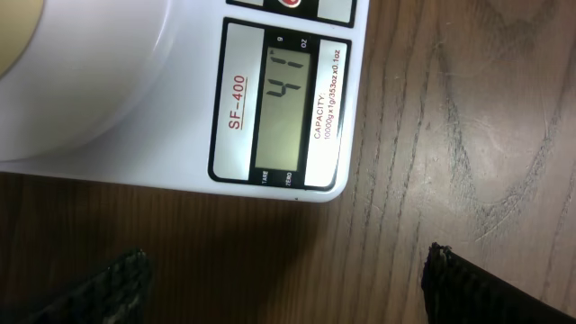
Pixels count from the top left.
Taking its longest dimension, the display at (286, 72) measures about 2 inches.
The real-world distance between the scale at (181, 94) and the display at (286, 72) is approximately 2 inches.
The z-distance from the camera to the display at (286, 72) is 5 inches.
